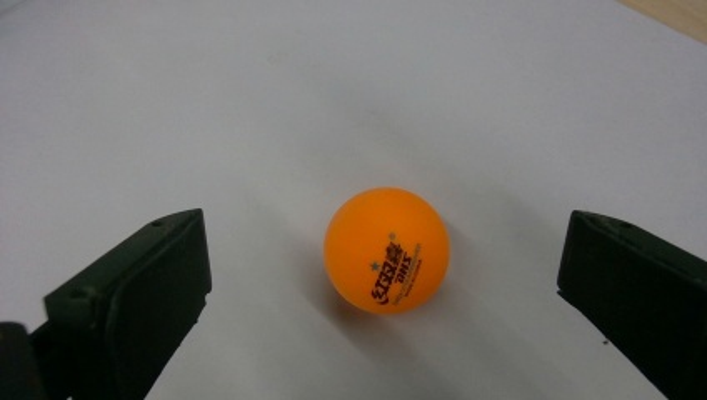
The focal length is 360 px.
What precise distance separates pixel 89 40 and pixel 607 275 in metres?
0.226

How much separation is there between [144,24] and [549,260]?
21.3 centimetres

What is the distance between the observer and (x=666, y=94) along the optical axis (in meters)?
0.165

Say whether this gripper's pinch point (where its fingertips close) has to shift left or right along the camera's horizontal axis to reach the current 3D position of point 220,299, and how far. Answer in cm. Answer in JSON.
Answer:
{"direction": "left", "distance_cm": 5.6}

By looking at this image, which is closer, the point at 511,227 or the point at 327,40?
the point at 511,227

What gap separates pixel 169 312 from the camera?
0.068 meters

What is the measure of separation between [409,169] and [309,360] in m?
0.082

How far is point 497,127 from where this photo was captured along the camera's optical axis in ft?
0.516

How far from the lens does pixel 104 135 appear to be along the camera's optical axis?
6.07 inches

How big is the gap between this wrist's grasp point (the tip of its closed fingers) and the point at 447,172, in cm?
5.1

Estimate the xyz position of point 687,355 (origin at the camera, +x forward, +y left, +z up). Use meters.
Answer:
(0.061, -0.057, -0.027)

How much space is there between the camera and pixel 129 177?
147mm

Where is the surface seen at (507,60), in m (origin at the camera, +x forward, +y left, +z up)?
(0.171, -0.074, 0.066)

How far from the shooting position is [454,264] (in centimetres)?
13.5

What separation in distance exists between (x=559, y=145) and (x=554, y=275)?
0.187 ft

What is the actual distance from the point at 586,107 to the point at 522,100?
0.094 ft

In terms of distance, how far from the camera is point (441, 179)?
5.82 inches

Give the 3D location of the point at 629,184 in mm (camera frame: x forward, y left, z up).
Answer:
(148, -114, 6)

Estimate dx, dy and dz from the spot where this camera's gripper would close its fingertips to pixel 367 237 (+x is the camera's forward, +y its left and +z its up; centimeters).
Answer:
(-1.2, 0.5, -0.4)

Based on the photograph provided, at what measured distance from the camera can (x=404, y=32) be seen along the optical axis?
177 millimetres

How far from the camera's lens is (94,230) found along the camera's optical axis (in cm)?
13.9

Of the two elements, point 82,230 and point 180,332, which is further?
point 82,230

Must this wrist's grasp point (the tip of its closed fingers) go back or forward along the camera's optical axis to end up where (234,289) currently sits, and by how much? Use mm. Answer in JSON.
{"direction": "forward", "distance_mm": 19}

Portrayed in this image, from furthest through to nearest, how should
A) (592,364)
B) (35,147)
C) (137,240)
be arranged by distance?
1. (35,147)
2. (592,364)
3. (137,240)

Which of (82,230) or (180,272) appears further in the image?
(82,230)

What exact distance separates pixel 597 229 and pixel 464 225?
0.210 feet

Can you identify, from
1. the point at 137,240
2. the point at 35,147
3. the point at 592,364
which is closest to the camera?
the point at 137,240
